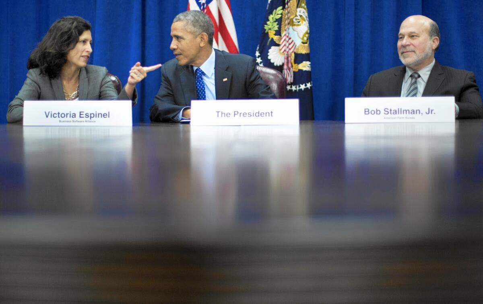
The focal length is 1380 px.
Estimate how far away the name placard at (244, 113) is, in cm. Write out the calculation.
Edges: (191, 113), (299, 111)
Physical size: about 27.8 cm
Apparent size = sqrt((299 - 191)^2 + (113 - 111)^2) = 108 px
Depth = focal length * physical size / apparent size = 1380 * 27.8 / 108 = 355.2 cm
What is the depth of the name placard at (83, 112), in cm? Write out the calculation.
Edges: (22, 112), (132, 112)
Physical size: about 28.6 cm
Apparent size = 132 - 22 = 110 px
Depth = focal length * physical size / apparent size = 1380 * 28.6 / 110 = 358.8 cm
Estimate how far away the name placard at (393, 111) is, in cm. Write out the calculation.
Edges: (344, 111), (455, 109)
Physical size: about 29.1 cm
Apparent size = sqrt((455 - 344)^2 + (111 - 109)^2) = 111 px
Depth = focal length * physical size / apparent size = 1380 * 29.1 / 111 = 361.8 cm
